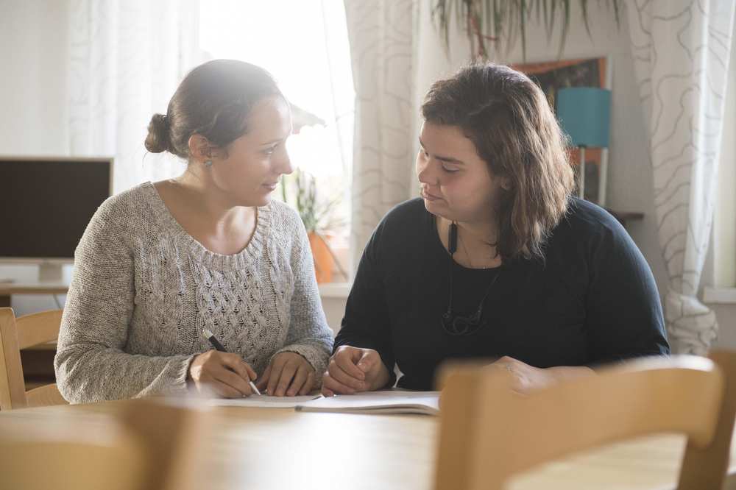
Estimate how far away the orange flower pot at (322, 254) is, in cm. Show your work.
Edge pixels: (314, 231), (324, 283)
Physical size ≈ 24.3 cm
Apparent size = √((324 - 314)² + (283 - 231)²) = 53 px
Focal length ≈ 780 px
Distance from the camera = focal length · physical size / apparent size = 780 · 24.3 / 53 = 357.6 cm
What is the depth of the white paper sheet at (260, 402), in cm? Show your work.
Edge pixels: (214, 400), (312, 400)
Physical size ≈ 16.1 cm
Apparent size = 312 - 214 = 98 px
Distance from the camera = focal length · physical size / apparent size = 780 · 16.1 / 98 = 128.1 cm
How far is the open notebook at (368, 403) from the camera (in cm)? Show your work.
Edge pixels: (298, 404), (438, 408)
Physical size ≈ 21.8 cm
Apparent size = √((438 - 298)² + (408 - 404)²) = 140 px
Distance from the camera = focal length · physical size / apparent size = 780 · 21.8 / 140 = 121.5 cm
